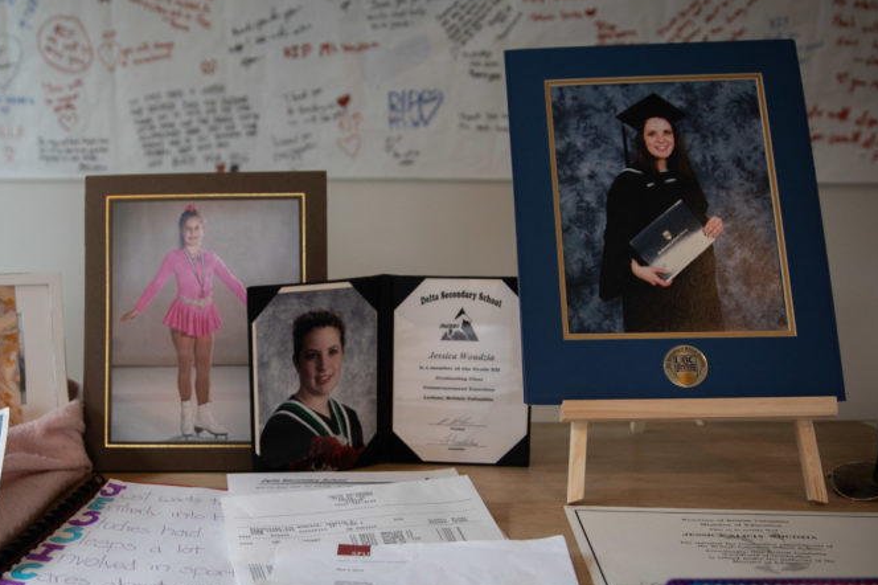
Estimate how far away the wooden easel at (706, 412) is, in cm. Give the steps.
Edge pixels: (560, 413), (837, 413)
True span ≈ 32.9 cm
Apparent span = 837 − 560 = 277 px
Focal length ≈ 770 px
Distance = focal length × true span ÷ apparent span = 770 × 32.9 ÷ 277 = 91.5 cm
